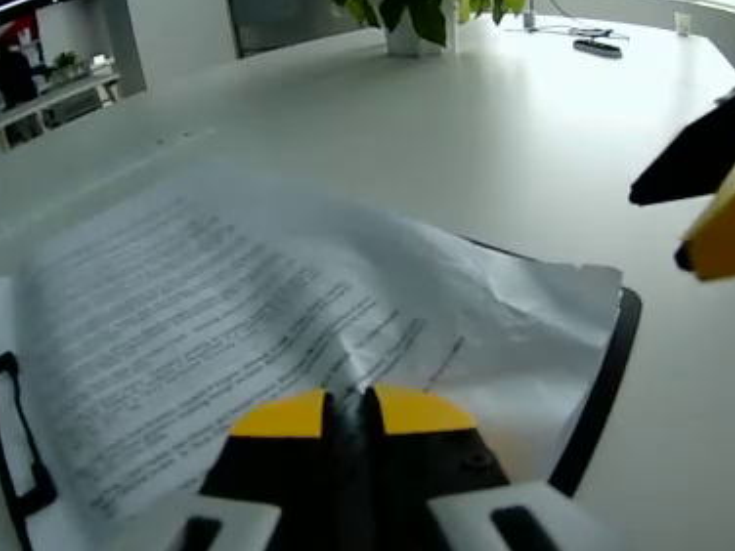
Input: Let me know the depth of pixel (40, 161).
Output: Roughly 19.0in from the viewpoint.
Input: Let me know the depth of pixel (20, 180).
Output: Roughly 16.3in from the viewpoint.
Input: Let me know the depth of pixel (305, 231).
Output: Roughly 8.2in from the viewpoint.
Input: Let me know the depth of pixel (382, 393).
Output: Roughly 4.4in from the viewpoint.
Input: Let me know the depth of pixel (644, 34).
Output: Roughly 34.8in from the viewpoint.
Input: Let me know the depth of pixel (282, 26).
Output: Roughly 110.5in from the viewpoint.
